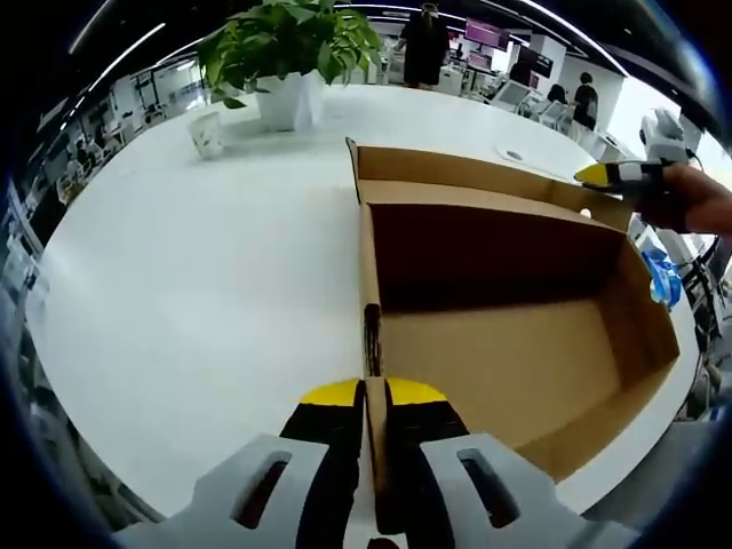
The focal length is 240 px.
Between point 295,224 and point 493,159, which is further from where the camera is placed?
point 493,159

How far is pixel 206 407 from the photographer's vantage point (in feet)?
0.43

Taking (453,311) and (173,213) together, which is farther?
(173,213)

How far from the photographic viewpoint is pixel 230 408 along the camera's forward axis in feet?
0.44

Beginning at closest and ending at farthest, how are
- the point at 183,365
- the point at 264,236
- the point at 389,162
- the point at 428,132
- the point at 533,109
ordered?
the point at 183,365 → the point at 264,236 → the point at 389,162 → the point at 428,132 → the point at 533,109

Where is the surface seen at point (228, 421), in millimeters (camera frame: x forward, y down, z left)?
(129, 110, 109)

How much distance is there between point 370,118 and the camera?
468mm

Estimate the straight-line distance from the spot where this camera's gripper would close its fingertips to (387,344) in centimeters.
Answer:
4.3

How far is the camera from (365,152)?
0.810 feet

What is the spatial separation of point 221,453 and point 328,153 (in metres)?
0.40

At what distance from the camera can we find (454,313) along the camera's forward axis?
18.2cm

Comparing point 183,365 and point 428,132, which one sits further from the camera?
point 428,132

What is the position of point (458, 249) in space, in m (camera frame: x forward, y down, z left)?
(0.165, -0.016, -0.059)

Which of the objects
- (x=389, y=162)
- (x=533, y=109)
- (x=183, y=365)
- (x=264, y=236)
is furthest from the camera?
(x=533, y=109)

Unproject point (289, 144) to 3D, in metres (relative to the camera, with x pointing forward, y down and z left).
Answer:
(0.371, -0.230, 0.152)

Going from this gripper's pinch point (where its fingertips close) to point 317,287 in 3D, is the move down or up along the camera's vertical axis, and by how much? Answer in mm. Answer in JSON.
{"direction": "up", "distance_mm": 38}

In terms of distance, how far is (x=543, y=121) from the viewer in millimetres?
2078

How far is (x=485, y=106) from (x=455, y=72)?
229.2cm

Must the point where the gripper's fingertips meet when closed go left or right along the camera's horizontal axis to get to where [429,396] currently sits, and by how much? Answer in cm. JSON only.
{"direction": "right", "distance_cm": 2.5}

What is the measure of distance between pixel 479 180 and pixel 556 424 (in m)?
0.29

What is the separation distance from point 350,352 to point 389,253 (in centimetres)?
7.8

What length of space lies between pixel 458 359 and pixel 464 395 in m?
0.03

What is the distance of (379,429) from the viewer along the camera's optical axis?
0.260ft

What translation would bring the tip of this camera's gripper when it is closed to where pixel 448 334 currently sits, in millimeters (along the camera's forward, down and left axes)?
(47, -4, -58)

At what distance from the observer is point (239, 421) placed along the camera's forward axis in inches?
5.16

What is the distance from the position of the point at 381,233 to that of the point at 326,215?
12.8cm

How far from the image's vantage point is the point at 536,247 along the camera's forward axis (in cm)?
16.7
